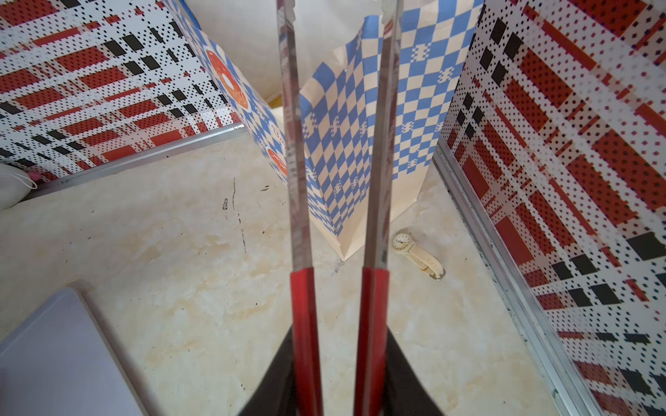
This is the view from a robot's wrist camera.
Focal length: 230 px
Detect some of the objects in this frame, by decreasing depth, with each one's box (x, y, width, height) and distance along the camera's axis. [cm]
white object: [392, 233, 53, 47]; 33.7 cm
blue checkered paper bag: [165, 0, 318, 259]; 14.5 cm

